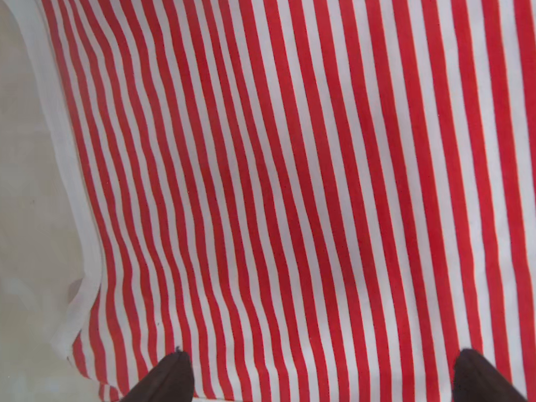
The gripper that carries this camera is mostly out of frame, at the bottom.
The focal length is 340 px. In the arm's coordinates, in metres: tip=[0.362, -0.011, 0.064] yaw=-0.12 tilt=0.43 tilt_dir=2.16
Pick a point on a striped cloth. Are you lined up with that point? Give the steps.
Striped cloth: at (437, 116)
Where the gripper would land: (350, 294)
Offset right in the picture ≈ 0.031 m
Offset up in the picture ≈ 0.068 m
Picture right, in the arm's axes = (cos(yaw), sin(yaw)) = (cos(-0.12), sin(-0.12)) = (0.993, -0.120)
Picture up, in the arm's axes = (-sin(yaw), cos(yaw)) = (0.120, 0.993)
Move = offset right × picture right + offset up × picture up = 0.031 × (0.993, -0.120) + 0.068 × (0.120, 0.993) = (0.039, 0.064) m
Goal = tip + move = (0.362, -0.011) + (0.039, 0.064) = (0.401, 0.053) m
Length of the move = √(0.039² + 0.064²) = 0.075 m
Lined up (within 0.02 m)? 0.075 ≥ 0.02, so no
